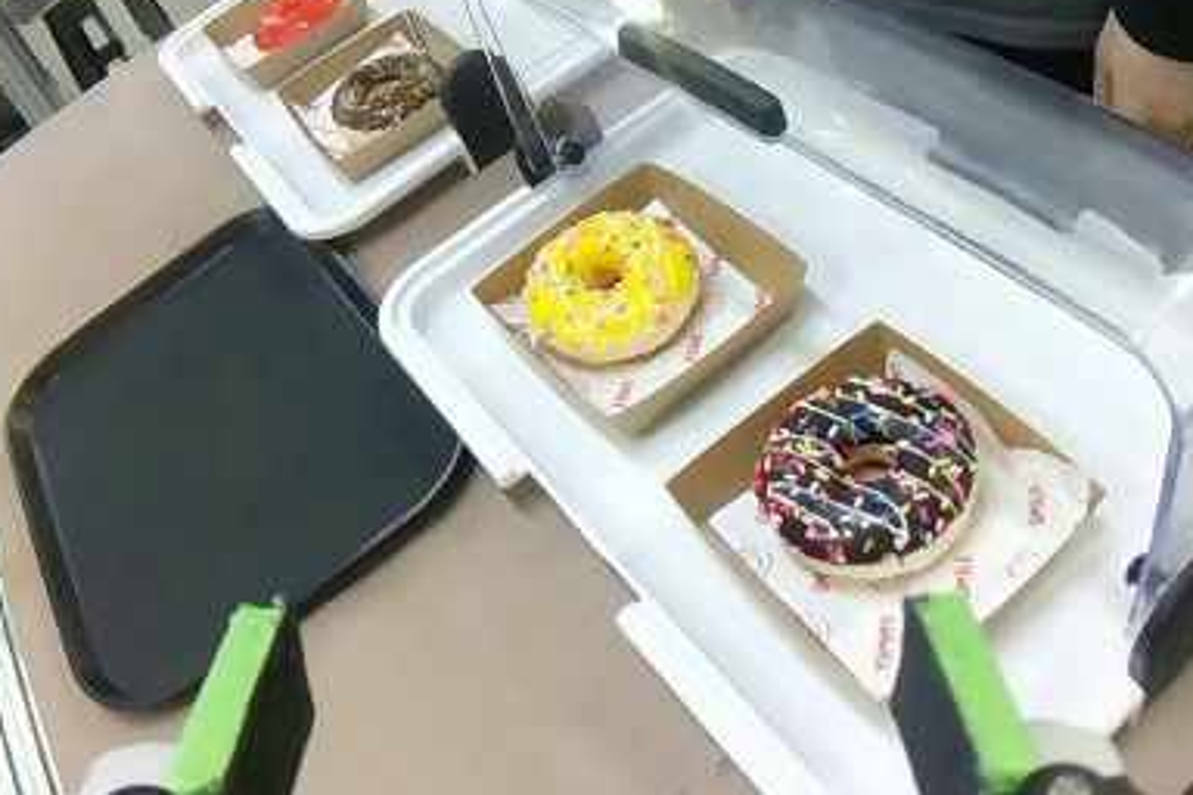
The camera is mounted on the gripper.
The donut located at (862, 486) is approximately 9.2 cm in width.
